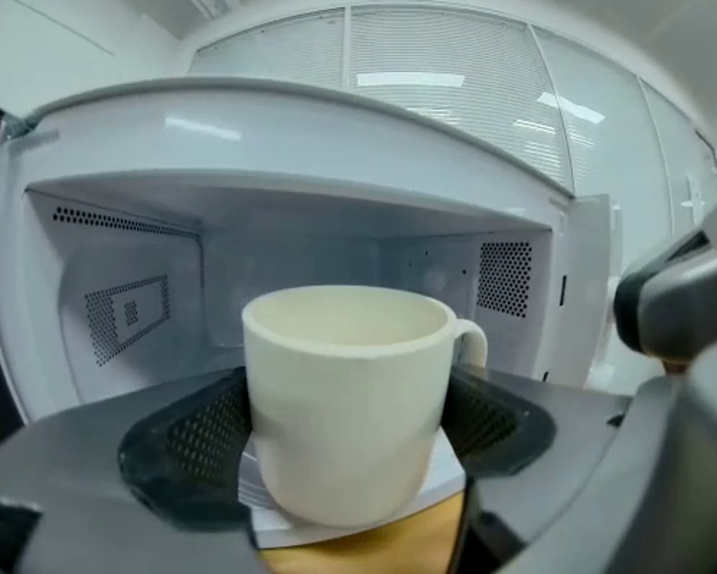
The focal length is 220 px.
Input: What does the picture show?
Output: A gripper holds a cream-colored mug in front of an open microwave.
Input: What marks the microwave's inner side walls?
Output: Patterns of small dark holes
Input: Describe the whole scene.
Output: A cream mug with its handle on the right is held between the dark, textured pads of a gripper. Behind it is an open, empty microwave with a pale interior. Glass panels with blinds and reflected ceiling lights are visible in the background.
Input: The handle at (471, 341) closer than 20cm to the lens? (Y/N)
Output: Y.
